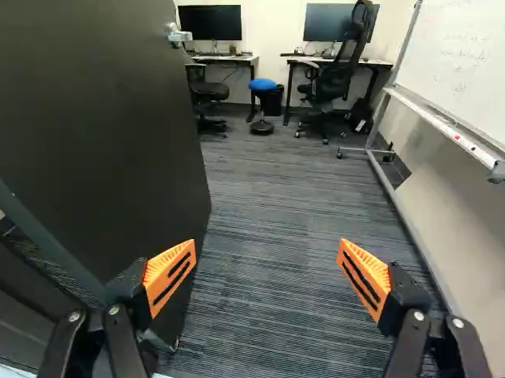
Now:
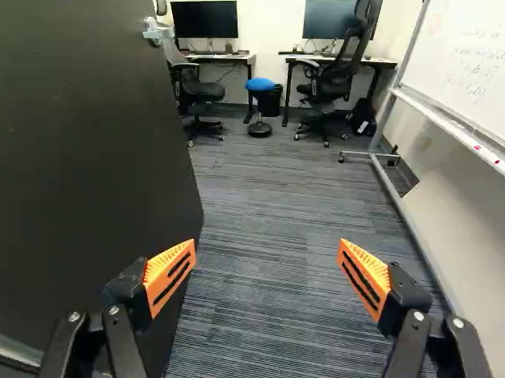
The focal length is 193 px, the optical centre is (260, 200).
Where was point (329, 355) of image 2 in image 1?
[328, 323]
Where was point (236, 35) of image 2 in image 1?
[240, 38]
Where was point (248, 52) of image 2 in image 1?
[251, 54]
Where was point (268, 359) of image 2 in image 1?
[273, 325]
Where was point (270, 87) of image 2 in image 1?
[272, 87]
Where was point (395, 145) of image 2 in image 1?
[391, 142]
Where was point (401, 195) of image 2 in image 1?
[394, 188]
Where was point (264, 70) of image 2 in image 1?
[266, 71]
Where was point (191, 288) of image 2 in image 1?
[201, 267]
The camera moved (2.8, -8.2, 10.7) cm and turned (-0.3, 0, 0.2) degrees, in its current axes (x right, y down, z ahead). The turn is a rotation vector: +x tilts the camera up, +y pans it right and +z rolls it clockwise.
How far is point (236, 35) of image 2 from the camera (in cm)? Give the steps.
Match in image 1: (240, 38)
Lens distortion: small
With the camera's turn undone = (240, 38) rotated by (0.3, 0, -0.2) degrees = (239, 36)
Shift in x = 239 − 236 = 3 px, too small to triangulate
Depth by eye ≈ 242.7 cm
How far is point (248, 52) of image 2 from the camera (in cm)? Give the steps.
Match in image 1: (251, 54)
Lens distortion: small
With the camera's turn undone = (251, 54) rotated by (0.3, 0, -0.2) degrees = (250, 52)
Shift in x = 250 − 248 = 2 px, too small to triangulate
Depth by eye ≈ 263.7 cm
